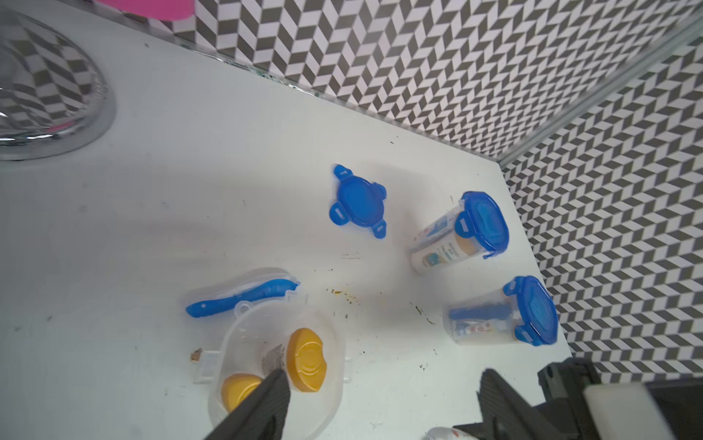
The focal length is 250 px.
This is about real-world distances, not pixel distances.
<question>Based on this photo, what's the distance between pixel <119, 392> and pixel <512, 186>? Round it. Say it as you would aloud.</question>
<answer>Ninety-six centimetres.</answer>
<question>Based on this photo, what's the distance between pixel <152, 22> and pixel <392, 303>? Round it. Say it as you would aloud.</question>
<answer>Fifty centimetres.</answer>
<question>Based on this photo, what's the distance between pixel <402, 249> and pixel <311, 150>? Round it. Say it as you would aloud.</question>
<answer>Twenty-two centimetres.</answer>
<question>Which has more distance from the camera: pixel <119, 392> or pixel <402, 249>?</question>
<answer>Pixel <402, 249>.</answer>
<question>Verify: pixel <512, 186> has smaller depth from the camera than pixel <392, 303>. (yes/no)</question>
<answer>No.</answer>
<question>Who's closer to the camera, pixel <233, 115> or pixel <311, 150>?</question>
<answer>Pixel <233, 115>.</answer>
